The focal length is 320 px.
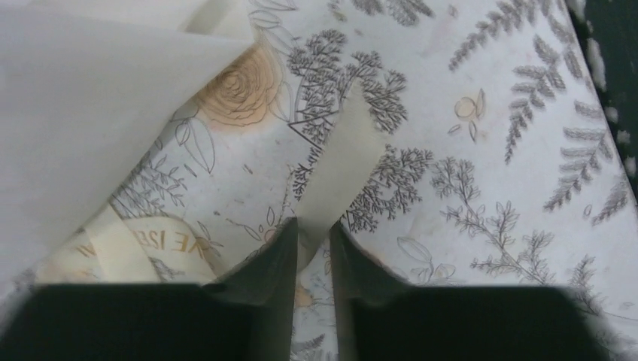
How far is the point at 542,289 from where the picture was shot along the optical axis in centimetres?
3.4

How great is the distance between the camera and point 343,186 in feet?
0.463

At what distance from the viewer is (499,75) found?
0.112 m

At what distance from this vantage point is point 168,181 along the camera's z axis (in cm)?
15.5

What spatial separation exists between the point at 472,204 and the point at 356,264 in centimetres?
7.1

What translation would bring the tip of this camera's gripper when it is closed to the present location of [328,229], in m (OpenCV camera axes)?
(0.006, 0.003, 0.003)

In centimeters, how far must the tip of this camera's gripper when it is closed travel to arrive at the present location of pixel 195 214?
6.2

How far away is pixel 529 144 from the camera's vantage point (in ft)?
0.397

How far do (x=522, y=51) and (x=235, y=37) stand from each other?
0.331 feet

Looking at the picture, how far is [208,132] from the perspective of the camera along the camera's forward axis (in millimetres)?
140

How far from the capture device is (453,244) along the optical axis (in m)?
0.146

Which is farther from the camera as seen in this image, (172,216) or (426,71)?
(172,216)

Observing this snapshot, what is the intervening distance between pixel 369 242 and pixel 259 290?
90 mm

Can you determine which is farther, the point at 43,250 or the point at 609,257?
the point at 43,250

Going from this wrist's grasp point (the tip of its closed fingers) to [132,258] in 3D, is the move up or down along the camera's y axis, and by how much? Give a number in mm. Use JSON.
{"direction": "down", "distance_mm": 23}

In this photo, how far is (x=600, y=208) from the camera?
12.8 centimetres

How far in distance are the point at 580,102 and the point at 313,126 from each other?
0.096m

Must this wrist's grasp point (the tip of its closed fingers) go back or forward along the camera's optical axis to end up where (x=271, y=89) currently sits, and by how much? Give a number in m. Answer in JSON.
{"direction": "back", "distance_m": 0.023}

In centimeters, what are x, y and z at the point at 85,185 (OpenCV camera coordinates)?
(-10.8, 0.1, 14.7)

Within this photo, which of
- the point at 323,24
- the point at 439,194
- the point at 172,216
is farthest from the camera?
the point at 172,216

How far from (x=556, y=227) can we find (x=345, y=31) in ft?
0.385

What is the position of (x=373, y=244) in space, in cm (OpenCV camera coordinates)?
(2.5, 2.9, 15.3)

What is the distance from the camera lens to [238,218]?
6.22 inches

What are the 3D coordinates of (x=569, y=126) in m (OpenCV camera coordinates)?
(0.090, -0.021, 0.116)

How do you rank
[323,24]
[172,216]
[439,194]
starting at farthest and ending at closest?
[172,216]
[439,194]
[323,24]

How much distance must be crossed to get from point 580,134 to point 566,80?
0.022 m

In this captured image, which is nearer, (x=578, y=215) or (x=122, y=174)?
(x=578, y=215)
